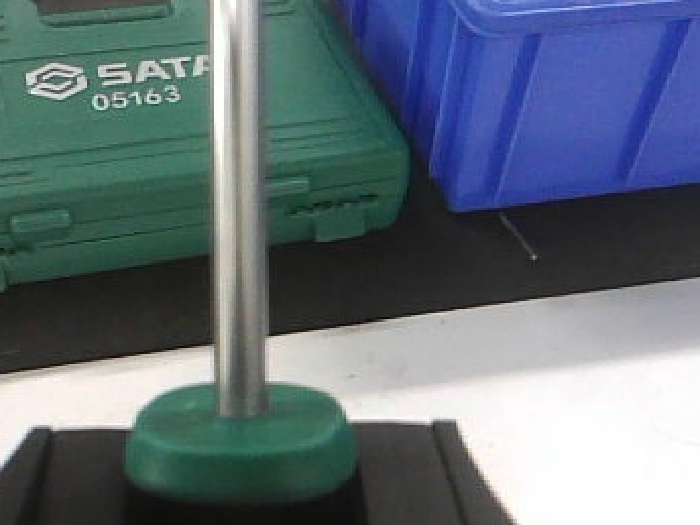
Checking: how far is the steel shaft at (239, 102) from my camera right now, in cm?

10.9 centimeters

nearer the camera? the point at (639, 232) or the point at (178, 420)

The point at (178, 420)

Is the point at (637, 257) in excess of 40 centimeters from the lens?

Yes

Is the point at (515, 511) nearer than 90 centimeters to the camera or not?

Yes

